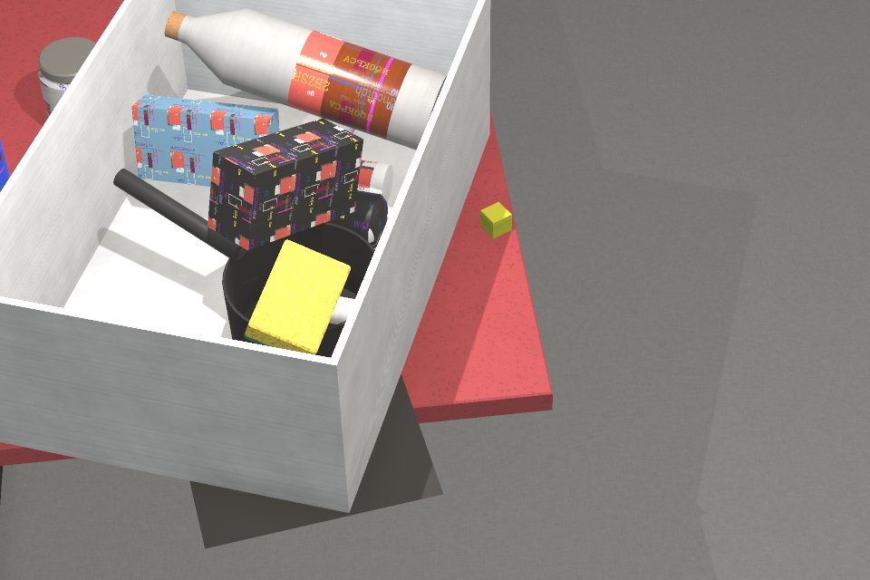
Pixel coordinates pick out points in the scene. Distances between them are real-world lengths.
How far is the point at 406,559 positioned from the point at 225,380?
3.651 feet

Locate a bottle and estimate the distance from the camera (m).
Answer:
(313,72), 1.898 m

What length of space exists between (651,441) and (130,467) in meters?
1.258

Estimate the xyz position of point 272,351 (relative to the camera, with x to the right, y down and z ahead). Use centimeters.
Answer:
(-15.0, 5.6, 162.1)

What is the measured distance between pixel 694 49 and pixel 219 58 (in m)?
1.865

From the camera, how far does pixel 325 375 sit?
162.1 cm

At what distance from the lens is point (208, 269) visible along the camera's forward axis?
6.583ft

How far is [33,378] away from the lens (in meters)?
1.742

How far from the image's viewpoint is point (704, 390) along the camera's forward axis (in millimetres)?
2949

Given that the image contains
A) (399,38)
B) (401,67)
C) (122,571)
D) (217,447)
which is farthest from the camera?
(122,571)

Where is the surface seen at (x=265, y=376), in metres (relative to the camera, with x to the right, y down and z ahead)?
(-0.158, 0.081, 1.645)

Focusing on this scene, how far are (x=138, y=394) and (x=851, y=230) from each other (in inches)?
72.45

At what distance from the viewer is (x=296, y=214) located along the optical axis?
1.875 metres

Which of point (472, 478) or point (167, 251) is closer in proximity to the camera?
point (167, 251)

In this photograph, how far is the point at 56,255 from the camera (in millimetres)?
1925

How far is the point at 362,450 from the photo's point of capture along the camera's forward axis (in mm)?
1776

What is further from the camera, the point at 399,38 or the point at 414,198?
the point at 399,38

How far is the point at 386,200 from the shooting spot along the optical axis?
6.802 feet
